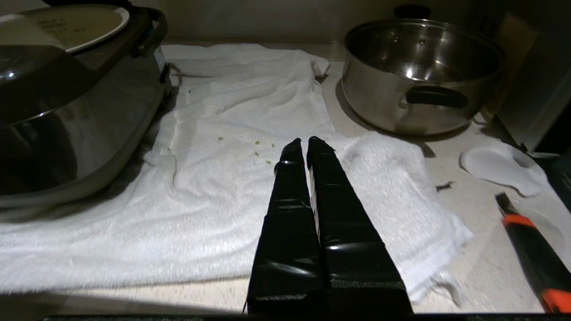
The surface at column 342, row 25 sits 0.676 meters from the camera.
The surface at column 275, row 75 sits 0.592 meters from the camera.
The surface at column 247, row 205 sits 0.379 meters from the camera.
The surface at column 278, row 117 sits 0.517 meters from the camera.
The surface at column 511, row 92 sits 0.472 meters from the camera.
The surface at column 247, row 136 sits 0.475 meters from the camera.
From the lens, the surface at column 465, row 142 is about 0.486 meters away.
